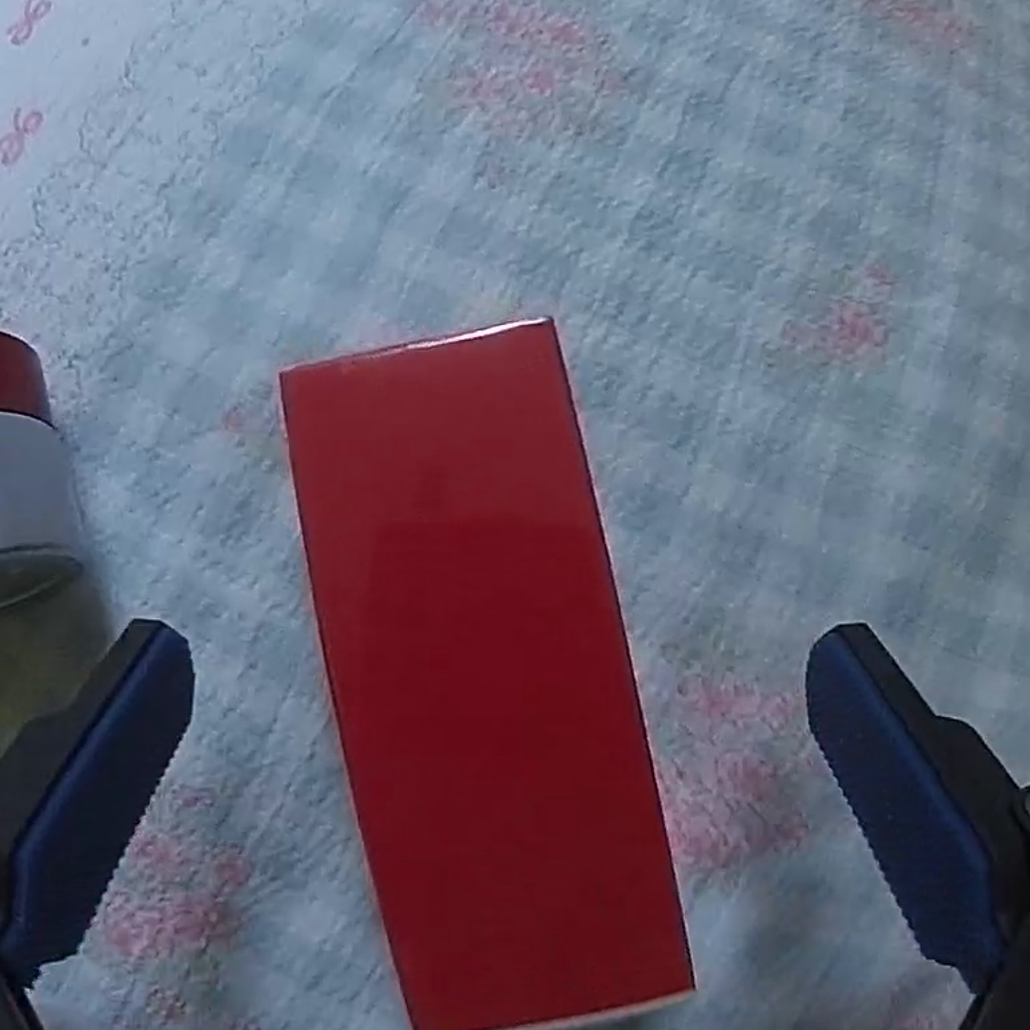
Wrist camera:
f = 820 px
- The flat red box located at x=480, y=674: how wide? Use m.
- ~0.041 metres
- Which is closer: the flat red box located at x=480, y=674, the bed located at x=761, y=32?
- the flat red box
